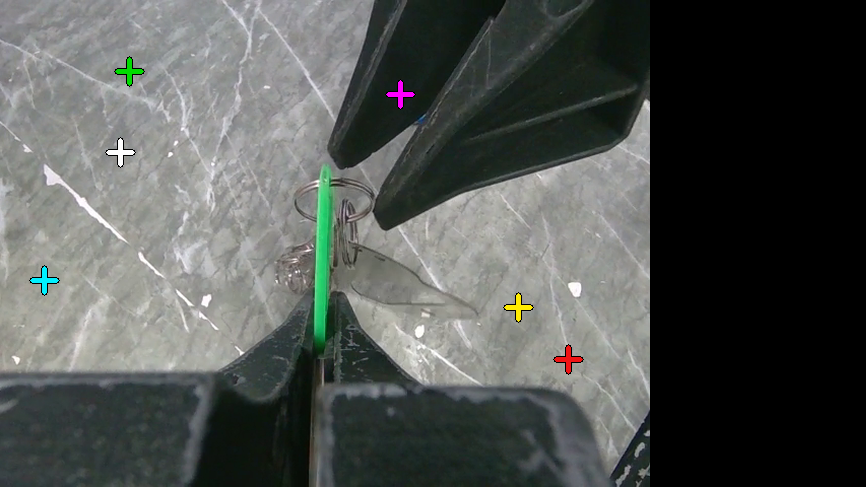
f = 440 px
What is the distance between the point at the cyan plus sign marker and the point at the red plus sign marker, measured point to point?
13.9 inches
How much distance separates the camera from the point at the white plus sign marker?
13.6 inches
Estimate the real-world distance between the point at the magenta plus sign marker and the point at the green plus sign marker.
12.4 inches
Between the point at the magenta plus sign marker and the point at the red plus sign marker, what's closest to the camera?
The point at the magenta plus sign marker
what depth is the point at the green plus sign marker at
14.8 inches
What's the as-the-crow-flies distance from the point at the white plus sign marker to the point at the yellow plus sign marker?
12.3 inches
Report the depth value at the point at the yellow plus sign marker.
10.9 inches
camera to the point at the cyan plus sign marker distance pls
12.3 inches
